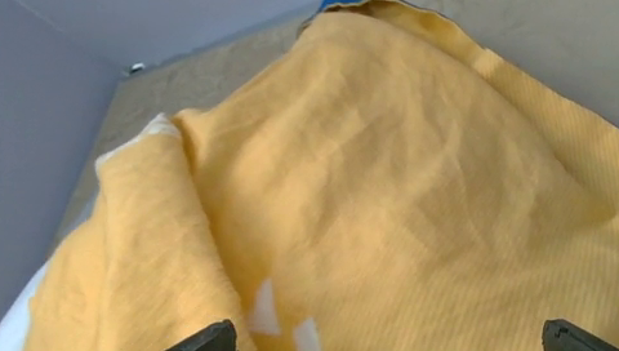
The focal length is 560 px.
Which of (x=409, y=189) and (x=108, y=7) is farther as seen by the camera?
(x=108, y=7)

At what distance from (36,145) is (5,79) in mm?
94

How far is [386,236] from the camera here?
0.218 m

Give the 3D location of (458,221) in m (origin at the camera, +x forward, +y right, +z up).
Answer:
(0.217, 0.059, -0.018)

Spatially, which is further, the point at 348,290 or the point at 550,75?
the point at 550,75

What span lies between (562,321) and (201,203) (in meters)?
0.176

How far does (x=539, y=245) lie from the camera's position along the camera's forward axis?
0.206 metres

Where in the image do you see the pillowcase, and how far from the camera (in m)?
(458,238), 0.211 m

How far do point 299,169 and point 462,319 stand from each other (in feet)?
0.344

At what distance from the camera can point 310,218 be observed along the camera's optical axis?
23.8 centimetres

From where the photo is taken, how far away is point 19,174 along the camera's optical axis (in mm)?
841

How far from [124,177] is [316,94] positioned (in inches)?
3.87

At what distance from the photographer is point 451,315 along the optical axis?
0.188 metres

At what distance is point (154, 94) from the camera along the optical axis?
0.836 m

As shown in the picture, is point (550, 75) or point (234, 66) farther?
point (234, 66)

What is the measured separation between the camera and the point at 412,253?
208 millimetres

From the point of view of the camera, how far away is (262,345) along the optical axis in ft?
0.684

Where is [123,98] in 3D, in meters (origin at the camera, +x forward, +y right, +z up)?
(0.903, -0.273, 0.112)
